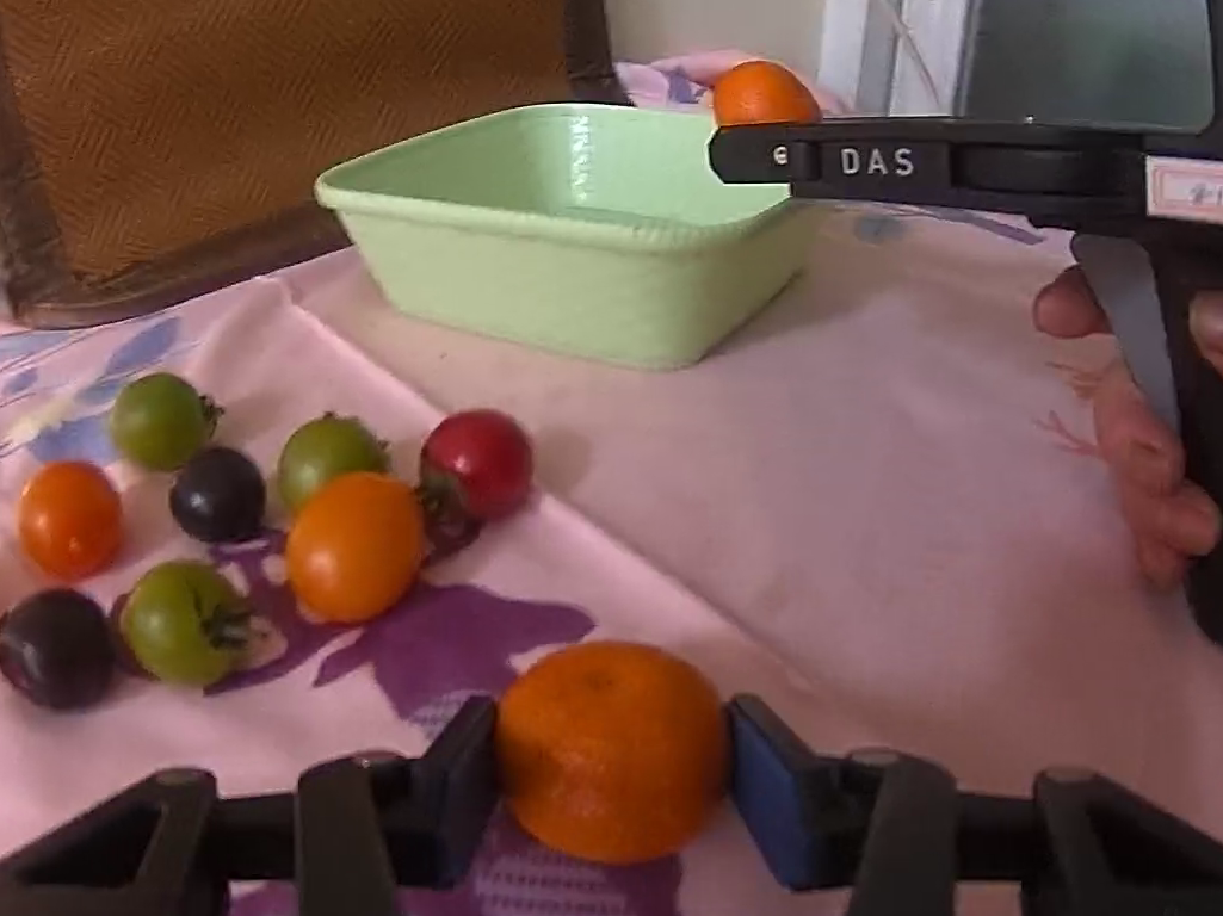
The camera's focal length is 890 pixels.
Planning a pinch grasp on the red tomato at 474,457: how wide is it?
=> 0.028 metres
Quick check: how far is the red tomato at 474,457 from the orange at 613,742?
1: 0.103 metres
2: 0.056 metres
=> 1
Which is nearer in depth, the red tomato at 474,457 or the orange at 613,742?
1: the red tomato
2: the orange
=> 2
